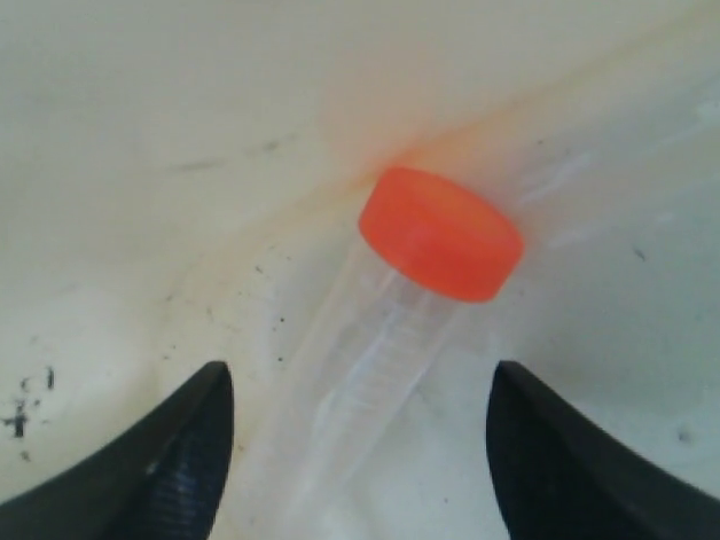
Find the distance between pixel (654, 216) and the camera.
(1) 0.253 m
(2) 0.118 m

(2) 0.118 m

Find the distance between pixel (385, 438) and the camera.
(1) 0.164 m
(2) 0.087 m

(1) 0.164 m

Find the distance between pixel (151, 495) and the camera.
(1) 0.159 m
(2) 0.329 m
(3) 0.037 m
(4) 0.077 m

(4) 0.077 m

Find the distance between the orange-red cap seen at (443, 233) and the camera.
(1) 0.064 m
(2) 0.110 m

(2) 0.110 m

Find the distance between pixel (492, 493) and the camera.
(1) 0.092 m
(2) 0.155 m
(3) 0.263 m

(2) 0.155 m

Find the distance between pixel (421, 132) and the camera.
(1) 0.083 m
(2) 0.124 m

(2) 0.124 m

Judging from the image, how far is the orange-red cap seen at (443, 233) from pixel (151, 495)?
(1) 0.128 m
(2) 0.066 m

(2) 0.066 m

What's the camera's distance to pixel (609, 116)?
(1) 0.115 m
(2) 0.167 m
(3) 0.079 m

(1) 0.115 m

